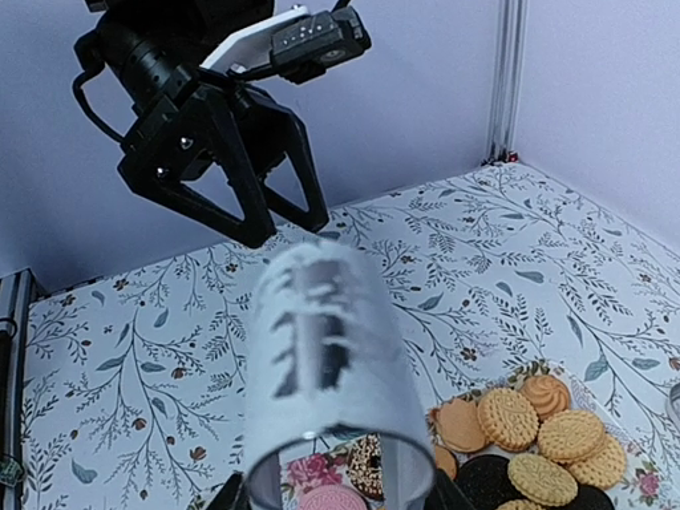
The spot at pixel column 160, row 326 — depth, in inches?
Roughly 15.5 in from the viewpoint.
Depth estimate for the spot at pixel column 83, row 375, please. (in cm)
34.1 cm, roughly.
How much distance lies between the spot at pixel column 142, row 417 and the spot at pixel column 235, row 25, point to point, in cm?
Approximately 30.0 cm.
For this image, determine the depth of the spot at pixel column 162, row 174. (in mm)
The spot at pixel column 162, row 174 sits about 218 mm away.
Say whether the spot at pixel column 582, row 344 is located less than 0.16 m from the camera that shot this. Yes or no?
No.
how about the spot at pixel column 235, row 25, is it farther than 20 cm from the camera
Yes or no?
Yes.
